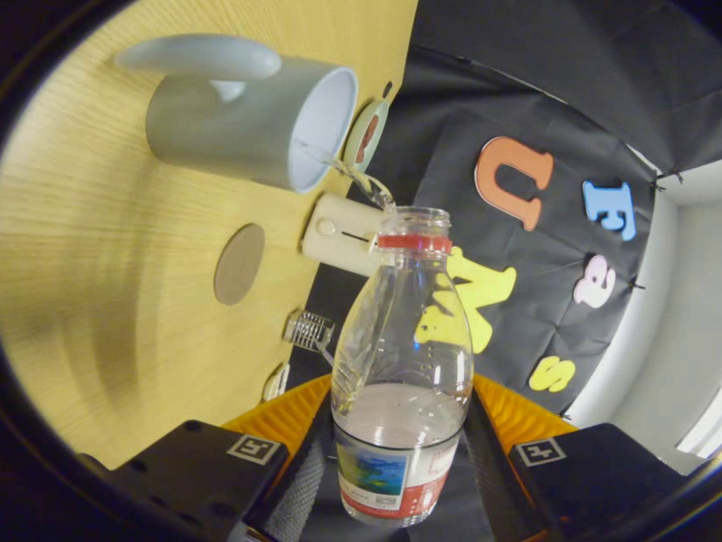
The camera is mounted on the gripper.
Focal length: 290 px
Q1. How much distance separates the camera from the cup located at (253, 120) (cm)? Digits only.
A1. 8.5

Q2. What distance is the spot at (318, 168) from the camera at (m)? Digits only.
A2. 0.142

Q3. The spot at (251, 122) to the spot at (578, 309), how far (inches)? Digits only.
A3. 50.4

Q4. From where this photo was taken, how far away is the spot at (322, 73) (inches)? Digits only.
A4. 3.3

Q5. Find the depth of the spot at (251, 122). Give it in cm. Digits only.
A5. 8.6

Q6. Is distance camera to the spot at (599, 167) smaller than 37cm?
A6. No

